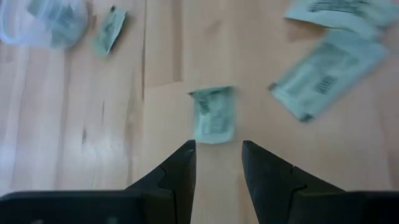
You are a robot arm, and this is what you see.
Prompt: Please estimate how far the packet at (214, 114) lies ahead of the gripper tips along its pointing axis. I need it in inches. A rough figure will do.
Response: 2

